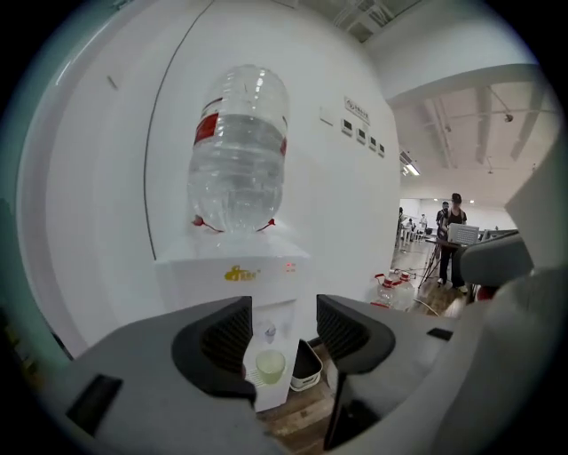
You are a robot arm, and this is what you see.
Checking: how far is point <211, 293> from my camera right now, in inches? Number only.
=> 8.2
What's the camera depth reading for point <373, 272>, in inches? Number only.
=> 36.9
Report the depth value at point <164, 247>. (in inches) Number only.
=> 14.9
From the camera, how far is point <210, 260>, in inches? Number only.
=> 8.0
